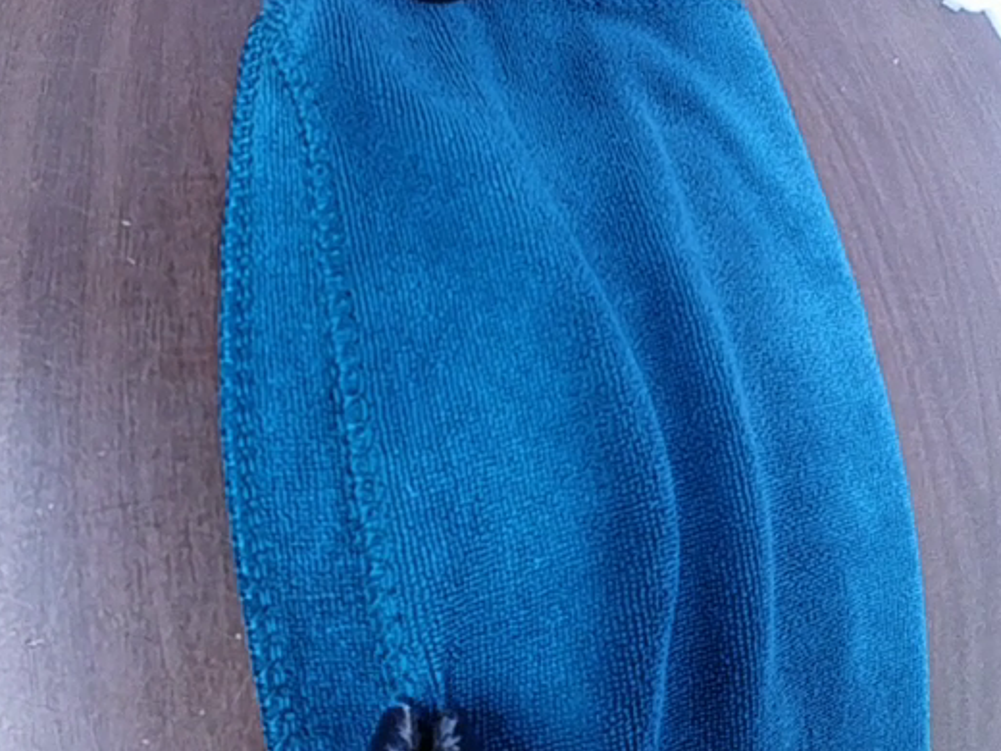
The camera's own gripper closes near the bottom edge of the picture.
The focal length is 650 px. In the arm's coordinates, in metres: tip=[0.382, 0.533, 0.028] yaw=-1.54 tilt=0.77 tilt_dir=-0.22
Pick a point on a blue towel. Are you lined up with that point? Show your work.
Blue towel: at (566, 484)
Where the gripper would land if lowered straight down: (421, 730)
Error right in the image ~ 0.025 m
Error up in the image ~ 0.040 m
Image right, in the arm's axes = (cos(yaw), sin(yaw)) = (cos(-1.54), sin(-1.54)) = (0.031, -1.000)
Image up, in the arm's axes = (-sin(yaw), cos(yaw)) = (1.000, 0.031)
Move = error right * image right + error up * image up = 0.025 * (0.031, -1.000) + 0.040 * (1.000, 0.031) = (0.041, -0.024) m
Target = tip + move = (0.382, 0.533) + (0.041, -0.024) = (0.423, 0.509) m
Length of the move = sqrt(0.041**2 + (-0.024)**2) = 0.048 m
Lined up (within 0.02 m)? 0.048 >= 0.02, so no
